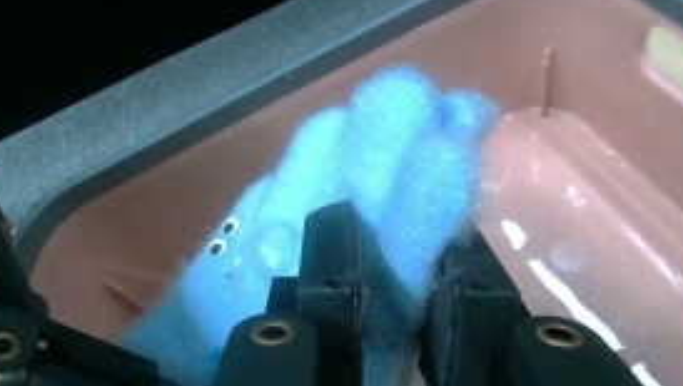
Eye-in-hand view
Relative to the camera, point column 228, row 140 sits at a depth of 23.1 centimetres.
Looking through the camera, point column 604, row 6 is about 22.4 centimetres away.
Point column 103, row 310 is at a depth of 23.9 centimetres.
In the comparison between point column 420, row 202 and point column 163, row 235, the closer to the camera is point column 420, row 202.
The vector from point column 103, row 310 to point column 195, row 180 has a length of 7.3 centimetres.
